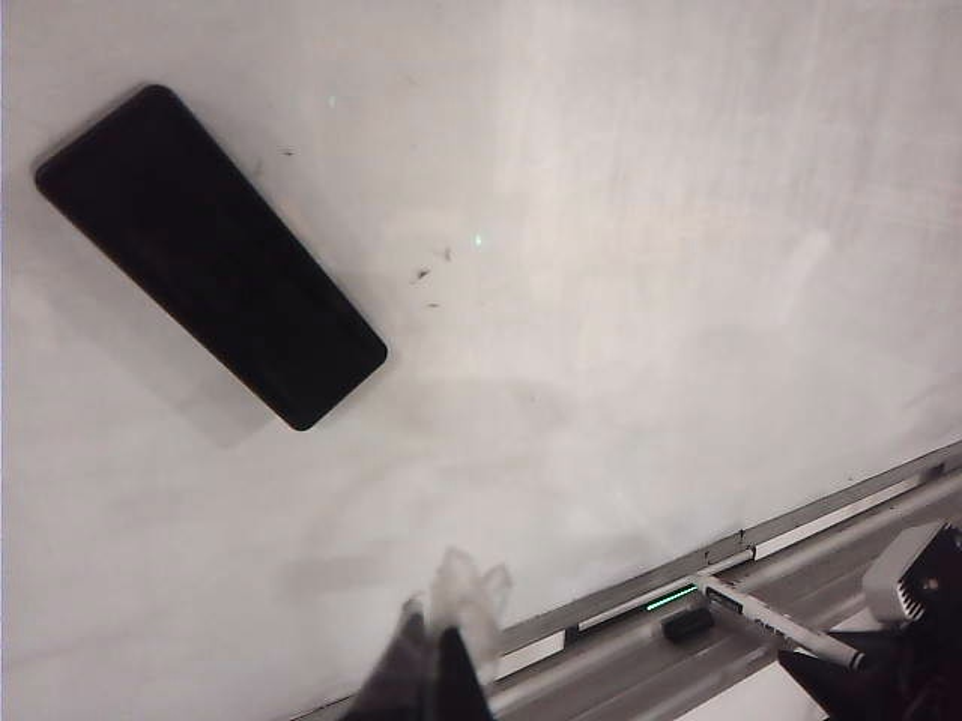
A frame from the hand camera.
> Should the hand be moved left or right to match up with the black eraser?
Right for the black eraser.
